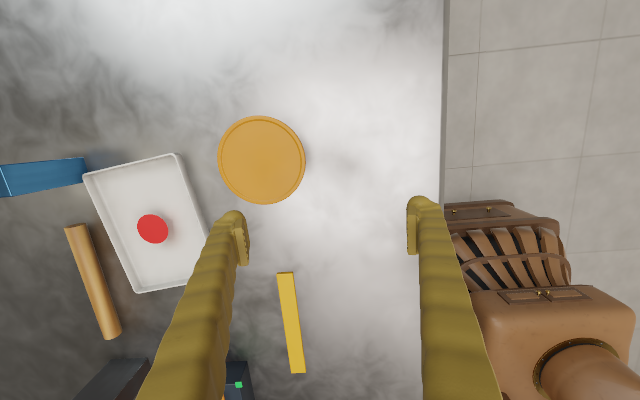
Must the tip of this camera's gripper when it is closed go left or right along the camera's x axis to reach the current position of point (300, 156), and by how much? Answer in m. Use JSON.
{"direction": "left", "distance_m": 0.032}

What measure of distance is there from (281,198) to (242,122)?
0.380 ft

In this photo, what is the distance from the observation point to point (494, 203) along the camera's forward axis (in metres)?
1.181

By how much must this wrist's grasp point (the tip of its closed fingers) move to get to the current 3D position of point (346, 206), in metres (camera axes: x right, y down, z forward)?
(0.038, -0.011, 0.186)

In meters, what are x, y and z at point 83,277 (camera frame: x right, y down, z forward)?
(-0.407, 0.133, 0.437)

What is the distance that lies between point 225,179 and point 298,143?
0.384ft

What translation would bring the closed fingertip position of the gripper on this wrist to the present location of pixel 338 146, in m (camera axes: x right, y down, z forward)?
(0.023, -0.105, 0.162)

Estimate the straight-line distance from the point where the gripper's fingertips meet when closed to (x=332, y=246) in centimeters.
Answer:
21.4

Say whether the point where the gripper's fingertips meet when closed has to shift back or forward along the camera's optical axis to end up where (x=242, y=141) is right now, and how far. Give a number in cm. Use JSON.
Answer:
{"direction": "forward", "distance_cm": 11.7}

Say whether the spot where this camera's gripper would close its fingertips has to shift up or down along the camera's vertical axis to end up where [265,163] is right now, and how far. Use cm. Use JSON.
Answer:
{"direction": "up", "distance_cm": 7.3}

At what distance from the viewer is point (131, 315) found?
487 millimetres

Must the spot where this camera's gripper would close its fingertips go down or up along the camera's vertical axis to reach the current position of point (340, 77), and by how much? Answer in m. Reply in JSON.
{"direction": "up", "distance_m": 0.200}

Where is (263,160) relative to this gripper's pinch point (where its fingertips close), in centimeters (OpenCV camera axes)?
(-8.4, -7.7, 12.3)

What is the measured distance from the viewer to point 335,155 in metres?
0.398

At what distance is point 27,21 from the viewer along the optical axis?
1.194 ft

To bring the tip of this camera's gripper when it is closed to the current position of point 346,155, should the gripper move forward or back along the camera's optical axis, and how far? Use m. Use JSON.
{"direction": "forward", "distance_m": 0.165}

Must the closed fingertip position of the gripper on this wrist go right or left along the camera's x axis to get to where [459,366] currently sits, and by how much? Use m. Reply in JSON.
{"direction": "right", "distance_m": 0.032}

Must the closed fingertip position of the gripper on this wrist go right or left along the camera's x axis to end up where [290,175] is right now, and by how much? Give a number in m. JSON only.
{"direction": "left", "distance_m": 0.047}

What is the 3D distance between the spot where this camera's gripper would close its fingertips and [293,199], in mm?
193

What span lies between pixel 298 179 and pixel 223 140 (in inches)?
4.54
